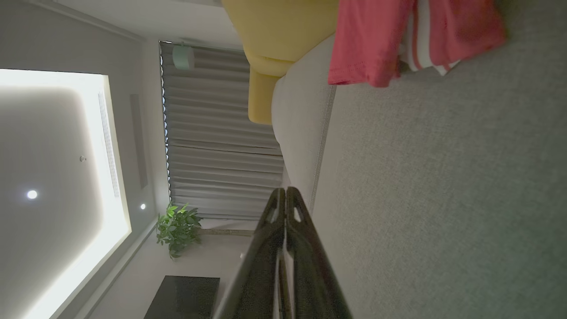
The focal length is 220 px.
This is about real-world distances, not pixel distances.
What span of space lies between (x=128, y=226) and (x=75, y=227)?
0.888 meters

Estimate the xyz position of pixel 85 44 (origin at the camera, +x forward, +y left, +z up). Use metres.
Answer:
(2.115, 2.027, 1.349)

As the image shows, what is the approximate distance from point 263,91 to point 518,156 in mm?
2755

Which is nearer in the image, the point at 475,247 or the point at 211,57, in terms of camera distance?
the point at 475,247

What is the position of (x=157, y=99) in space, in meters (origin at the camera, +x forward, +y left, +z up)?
(3.325, 1.949, 1.191)

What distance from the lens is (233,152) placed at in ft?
12.391

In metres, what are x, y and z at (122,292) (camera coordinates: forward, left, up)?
(2.576, 1.967, -1.404)

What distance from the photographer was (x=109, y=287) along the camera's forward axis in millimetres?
2593

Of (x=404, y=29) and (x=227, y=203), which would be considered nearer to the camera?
(x=404, y=29)

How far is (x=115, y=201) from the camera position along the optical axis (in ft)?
9.079

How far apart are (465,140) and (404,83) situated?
0.079m

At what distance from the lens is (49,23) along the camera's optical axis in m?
1.704

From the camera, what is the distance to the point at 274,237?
0.075m

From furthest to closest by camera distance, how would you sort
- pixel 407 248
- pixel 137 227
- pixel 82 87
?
pixel 137 227
pixel 82 87
pixel 407 248

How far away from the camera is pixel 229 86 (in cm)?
337.7

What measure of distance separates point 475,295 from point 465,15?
0.149 metres

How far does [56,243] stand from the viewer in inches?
77.18

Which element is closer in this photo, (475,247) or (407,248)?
(475,247)

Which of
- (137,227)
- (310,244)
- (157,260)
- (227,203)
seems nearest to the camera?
(310,244)

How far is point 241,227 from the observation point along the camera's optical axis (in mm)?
3963

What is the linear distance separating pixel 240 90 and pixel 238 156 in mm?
1074

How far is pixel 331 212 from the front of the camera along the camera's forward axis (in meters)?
0.314

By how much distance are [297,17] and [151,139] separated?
145.91 inches
